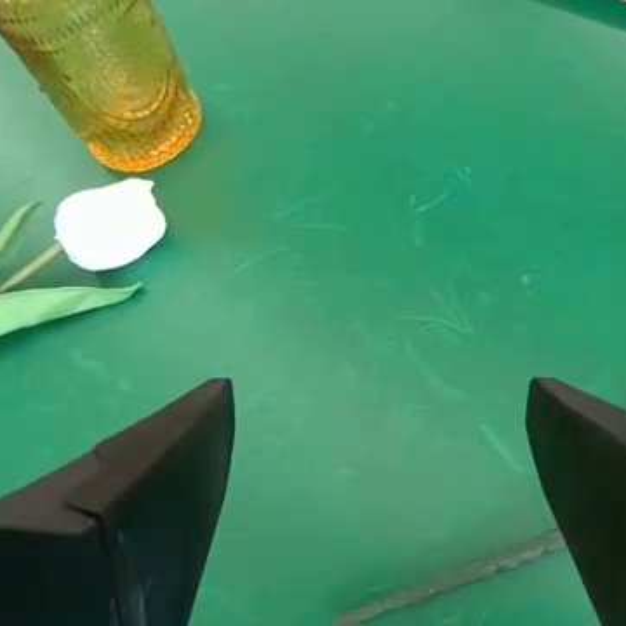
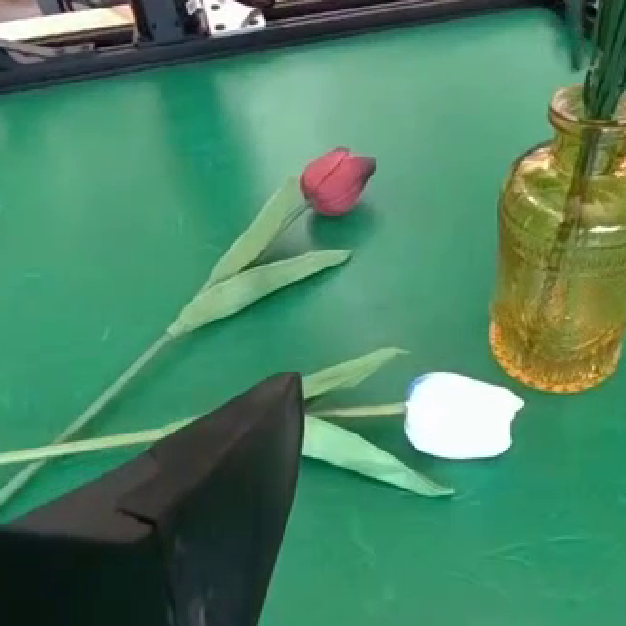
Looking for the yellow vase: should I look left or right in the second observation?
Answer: Right.
